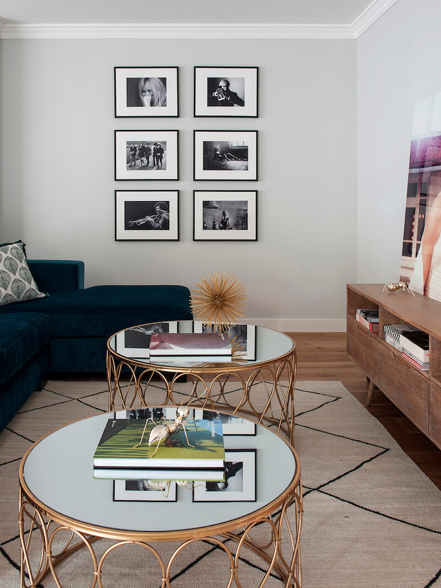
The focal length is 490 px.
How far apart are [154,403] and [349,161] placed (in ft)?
9.47

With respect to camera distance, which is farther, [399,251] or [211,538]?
[399,251]

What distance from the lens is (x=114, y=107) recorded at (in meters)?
4.28

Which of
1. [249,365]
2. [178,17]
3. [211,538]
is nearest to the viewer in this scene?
[211,538]

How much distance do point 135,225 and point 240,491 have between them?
3.55 meters

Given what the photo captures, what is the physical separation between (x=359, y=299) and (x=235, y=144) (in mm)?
2054

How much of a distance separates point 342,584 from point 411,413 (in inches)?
33.5

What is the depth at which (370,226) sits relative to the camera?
409cm

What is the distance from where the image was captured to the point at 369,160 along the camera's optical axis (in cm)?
409

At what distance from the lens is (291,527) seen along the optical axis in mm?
1588

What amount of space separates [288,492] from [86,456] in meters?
0.53

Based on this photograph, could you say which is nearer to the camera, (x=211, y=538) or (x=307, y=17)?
(x=211, y=538)

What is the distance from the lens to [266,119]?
14.2 feet

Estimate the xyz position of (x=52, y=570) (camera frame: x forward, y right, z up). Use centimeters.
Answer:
(103, -35, -58)

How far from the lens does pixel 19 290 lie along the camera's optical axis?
3242mm

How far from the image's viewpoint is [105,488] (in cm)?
111

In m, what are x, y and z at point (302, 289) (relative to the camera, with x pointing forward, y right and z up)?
(4.49, 0.75, 0.04)

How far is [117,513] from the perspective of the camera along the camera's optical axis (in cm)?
102

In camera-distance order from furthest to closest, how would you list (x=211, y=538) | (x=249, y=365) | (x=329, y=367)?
(x=329, y=367), (x=249, y=365), (x=211, y=538)

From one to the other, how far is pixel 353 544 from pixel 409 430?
986 mm

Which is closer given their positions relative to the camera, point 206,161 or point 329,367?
point 329,367

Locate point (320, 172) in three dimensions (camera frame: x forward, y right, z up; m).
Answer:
(4.38, 0.89, 1.08)

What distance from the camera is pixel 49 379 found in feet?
10.3
